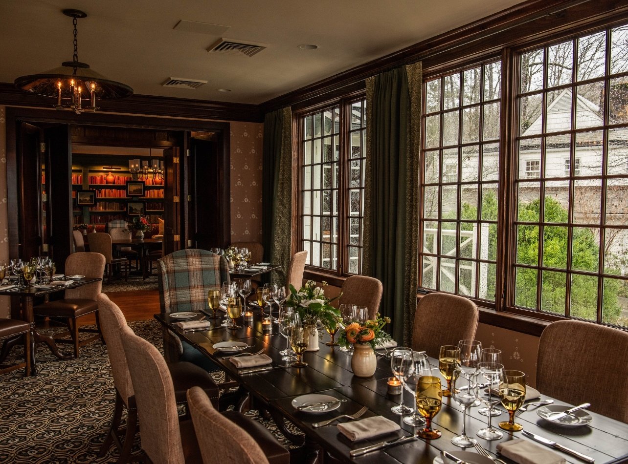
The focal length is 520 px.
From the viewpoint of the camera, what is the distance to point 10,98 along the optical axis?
617 centimetres

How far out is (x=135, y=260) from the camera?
12.2 meters

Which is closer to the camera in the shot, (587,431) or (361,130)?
(587,431)

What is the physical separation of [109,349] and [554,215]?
2.87 metres

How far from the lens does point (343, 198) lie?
224 inches

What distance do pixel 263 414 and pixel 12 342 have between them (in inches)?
111

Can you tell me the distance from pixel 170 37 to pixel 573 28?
3.08 m

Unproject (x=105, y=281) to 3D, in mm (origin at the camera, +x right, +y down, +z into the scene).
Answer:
(-4013, 957, 10039)

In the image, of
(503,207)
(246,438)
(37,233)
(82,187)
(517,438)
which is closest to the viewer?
(246,438)

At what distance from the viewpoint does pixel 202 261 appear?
4020mm

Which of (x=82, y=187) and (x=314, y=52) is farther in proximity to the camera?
(x=82, y=187)

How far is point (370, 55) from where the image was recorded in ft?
16.1

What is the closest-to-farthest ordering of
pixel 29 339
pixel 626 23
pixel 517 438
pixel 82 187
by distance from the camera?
pixel 517 438 → pixel 626 23 → pixel 29 339 → pixel 82 187

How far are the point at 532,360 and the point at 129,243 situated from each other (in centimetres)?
861

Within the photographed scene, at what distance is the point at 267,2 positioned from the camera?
362 centimetres

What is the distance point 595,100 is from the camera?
3.25m

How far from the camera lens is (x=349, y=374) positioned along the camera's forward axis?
222cm

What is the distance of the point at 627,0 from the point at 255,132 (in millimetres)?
5244

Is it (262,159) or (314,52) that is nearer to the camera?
(314,52)

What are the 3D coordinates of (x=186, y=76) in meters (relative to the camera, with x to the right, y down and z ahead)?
(-1.43, -1.74, 5.83)

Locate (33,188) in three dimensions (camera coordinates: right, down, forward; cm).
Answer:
(-356, -56, 660)

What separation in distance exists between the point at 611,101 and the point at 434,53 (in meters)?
1.60

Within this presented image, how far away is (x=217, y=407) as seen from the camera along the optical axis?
2.65 m
